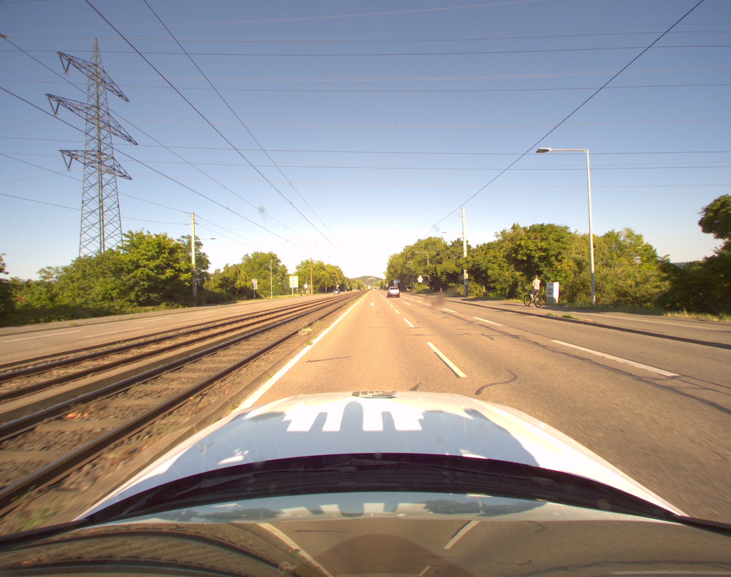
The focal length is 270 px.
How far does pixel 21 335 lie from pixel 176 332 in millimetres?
8909

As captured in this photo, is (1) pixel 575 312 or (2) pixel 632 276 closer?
(1) pixel 575 312

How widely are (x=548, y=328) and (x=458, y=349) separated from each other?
4926mm

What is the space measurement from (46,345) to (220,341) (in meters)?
6.20

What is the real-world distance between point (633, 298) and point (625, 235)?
93.0 feet

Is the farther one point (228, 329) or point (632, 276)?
point (632, 276)

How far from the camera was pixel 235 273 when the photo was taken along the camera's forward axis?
151ft

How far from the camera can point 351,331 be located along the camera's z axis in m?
9.67

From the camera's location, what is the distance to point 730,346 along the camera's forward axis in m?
6.25

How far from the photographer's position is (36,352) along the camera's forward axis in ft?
26.7

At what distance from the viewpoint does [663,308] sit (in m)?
11.0

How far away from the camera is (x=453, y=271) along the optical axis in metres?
37.0

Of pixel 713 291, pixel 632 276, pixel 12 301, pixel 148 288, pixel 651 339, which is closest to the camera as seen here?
pixel 651 339

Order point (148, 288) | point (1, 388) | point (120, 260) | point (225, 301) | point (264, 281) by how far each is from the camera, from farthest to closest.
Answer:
point (264, 281), point (225, 301), point (148, 288), point (120, 260), point (1, 388)

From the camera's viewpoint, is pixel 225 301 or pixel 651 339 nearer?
pixel 651 339

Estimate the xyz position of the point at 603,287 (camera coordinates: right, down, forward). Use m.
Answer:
(16.34, 0.04, 19.16)

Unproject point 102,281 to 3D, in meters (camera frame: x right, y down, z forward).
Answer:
(-22.30, -0.45, 22.75)

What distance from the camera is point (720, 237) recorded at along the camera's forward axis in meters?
9.13

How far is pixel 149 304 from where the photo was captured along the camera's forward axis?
27435 mm

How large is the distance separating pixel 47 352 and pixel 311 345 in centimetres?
787

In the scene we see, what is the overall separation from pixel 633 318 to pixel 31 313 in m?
32.5

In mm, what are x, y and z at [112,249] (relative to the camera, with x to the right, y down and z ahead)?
(-24457, -3491, 25901)

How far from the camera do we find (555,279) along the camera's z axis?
1946cm
